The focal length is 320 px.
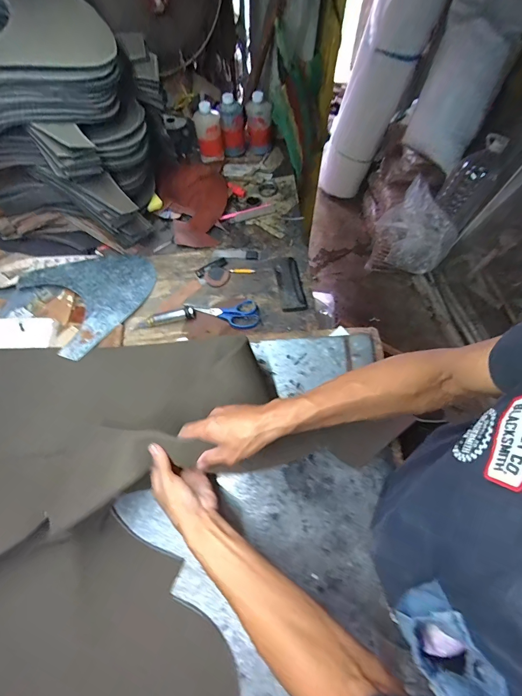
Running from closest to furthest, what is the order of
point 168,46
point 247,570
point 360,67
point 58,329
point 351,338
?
1. point 247,570
2. point 351,338
3. point 58,329
4. point 168,46
5. point 360,67

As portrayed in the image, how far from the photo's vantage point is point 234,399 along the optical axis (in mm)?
528

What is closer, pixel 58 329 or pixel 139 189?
pixel 58 329

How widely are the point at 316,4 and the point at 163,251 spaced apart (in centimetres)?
74.4

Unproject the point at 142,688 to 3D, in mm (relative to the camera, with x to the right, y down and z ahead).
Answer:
(-173, 499, 474)

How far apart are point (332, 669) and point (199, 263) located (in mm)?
747

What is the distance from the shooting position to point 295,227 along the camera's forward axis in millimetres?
858

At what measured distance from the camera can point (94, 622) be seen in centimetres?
50.3

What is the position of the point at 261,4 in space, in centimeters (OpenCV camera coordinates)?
(0.1, -95.4, 89.8)

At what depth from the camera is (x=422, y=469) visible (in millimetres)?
400

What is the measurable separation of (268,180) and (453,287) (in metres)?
1.19

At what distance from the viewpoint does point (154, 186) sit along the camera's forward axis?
2.805 ft

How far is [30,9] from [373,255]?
1.56 m

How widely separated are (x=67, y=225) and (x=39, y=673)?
0.87 metres

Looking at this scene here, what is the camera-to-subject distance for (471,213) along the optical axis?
154.3cm

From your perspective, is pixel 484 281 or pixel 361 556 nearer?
pixel 361 556

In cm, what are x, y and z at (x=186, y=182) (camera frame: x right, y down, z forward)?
(-20.4, -45.4, 88.6)

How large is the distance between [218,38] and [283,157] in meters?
0.53

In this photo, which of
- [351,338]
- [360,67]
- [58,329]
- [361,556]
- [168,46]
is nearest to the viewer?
[361,556]

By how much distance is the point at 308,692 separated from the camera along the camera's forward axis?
0.958 feet

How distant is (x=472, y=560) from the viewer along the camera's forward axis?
0.25 meters

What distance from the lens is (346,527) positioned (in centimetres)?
51.0

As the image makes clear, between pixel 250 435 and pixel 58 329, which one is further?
pixel 58 329
